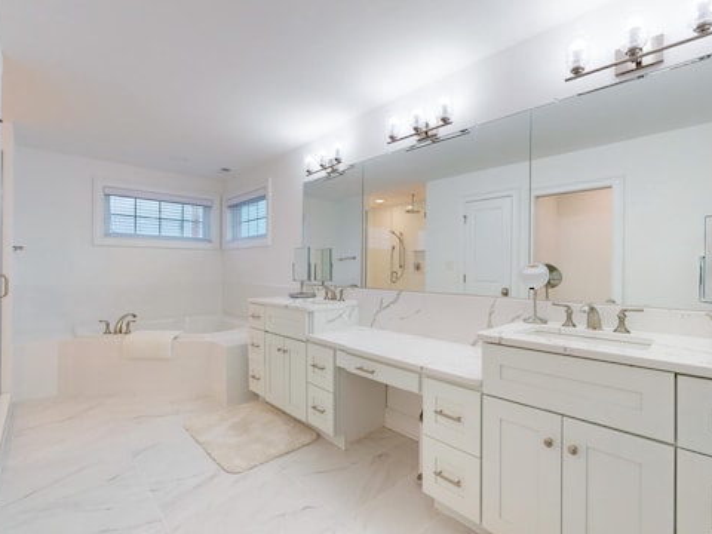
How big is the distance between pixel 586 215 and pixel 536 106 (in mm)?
620

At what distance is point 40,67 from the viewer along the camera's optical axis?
2.29 meters

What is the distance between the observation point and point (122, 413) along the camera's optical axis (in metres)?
3.04

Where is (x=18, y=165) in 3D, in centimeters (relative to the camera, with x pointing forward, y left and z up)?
(376, 318, 96)

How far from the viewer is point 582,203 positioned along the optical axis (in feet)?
5.43

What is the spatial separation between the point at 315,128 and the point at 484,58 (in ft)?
4.96

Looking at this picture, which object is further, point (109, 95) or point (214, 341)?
point (214, 341)

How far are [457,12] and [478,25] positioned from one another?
0.49 ft

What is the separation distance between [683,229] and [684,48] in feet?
2.35

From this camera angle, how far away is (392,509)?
5.84 ft

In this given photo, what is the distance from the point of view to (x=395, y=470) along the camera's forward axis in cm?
211

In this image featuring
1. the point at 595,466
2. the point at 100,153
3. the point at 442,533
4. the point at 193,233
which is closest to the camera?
the point at 595,466

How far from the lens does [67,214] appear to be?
3.96 meters

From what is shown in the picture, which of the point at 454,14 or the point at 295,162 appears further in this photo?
the point at 295,162

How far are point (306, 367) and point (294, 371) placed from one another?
153 mm

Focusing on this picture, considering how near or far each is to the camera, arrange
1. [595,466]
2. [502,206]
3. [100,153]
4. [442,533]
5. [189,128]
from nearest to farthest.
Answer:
[595,466] < [442,533] < [502,206] < [189,128] < [100,153]

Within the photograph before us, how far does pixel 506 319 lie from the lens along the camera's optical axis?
74.8 inches

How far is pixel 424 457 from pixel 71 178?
4310mm

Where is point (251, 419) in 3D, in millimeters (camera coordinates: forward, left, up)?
(2833, 769, -1141)

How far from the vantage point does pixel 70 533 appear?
168cm

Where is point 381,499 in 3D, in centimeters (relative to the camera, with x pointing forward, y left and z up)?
(186, -14, -117)

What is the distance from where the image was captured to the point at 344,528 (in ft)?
5.41

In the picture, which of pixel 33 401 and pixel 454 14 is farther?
pixel 33 401
